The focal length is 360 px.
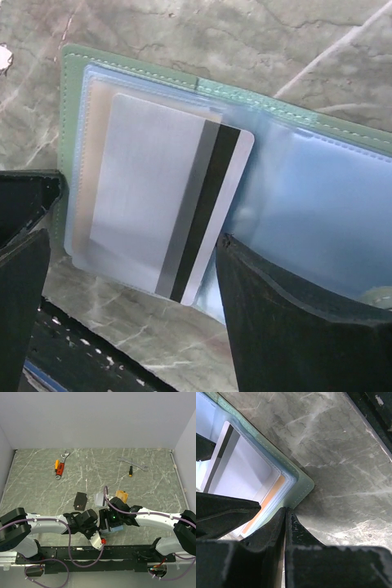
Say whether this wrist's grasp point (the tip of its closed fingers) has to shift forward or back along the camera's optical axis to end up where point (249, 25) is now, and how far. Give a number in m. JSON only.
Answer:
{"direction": "back", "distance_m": 0.023}

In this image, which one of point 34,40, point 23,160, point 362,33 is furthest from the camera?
point 23,160

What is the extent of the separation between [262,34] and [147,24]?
42mm

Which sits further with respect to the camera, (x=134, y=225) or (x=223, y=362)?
(x=223, y=362)

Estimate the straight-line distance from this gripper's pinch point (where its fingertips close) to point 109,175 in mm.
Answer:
31

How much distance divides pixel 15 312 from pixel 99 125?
8.3 cm

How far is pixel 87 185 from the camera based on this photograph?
6.40 inches

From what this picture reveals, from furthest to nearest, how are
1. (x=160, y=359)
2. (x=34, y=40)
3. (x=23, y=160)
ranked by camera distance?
1. (x=160, y=359)
2. (x=23, y=160)
3. (x=34, y=40)

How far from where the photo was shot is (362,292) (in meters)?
0.150

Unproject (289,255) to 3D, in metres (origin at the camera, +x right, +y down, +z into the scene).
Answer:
(0.038, 0.024, 0.153)

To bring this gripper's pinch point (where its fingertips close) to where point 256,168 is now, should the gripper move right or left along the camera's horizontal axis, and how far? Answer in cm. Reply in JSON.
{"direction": "right", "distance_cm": 5.0}

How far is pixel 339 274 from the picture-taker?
150mm

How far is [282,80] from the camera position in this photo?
0.420 ft

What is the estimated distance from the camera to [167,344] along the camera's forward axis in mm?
195

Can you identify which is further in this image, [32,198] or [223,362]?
[223,362]

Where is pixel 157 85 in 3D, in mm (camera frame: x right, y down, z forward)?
(-15, -43, 138)

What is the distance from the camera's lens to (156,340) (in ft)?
0.645

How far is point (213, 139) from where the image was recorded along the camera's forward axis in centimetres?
13.8

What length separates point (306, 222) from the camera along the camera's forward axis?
0.478 feet

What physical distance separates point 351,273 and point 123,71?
12.1cm

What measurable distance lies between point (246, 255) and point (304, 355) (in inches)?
1.94

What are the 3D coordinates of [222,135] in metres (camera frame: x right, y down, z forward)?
(0.009, -0.023, 0.136)

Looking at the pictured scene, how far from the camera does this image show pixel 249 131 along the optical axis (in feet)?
0.447

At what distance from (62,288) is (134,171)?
0.100 metres

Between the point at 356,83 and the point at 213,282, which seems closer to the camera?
the point at 356,83

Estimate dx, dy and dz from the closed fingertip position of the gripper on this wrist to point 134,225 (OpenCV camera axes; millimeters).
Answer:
(-1, -4, 15)

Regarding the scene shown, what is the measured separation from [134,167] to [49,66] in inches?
2.36
